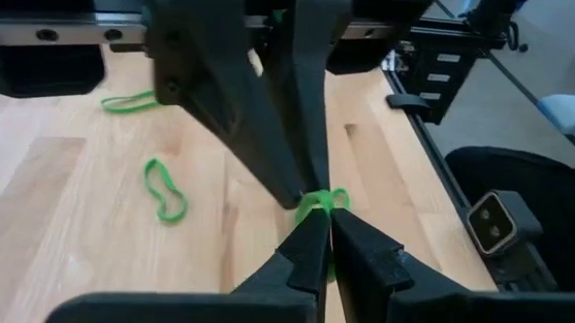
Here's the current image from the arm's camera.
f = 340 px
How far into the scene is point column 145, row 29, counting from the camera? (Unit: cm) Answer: 12.5
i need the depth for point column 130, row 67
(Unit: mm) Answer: 449
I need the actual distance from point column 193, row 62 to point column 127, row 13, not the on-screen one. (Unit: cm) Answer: 2.8
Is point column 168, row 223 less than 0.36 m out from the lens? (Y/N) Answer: Y
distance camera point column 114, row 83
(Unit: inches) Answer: 16.6
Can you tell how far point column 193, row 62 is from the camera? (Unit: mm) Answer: 129
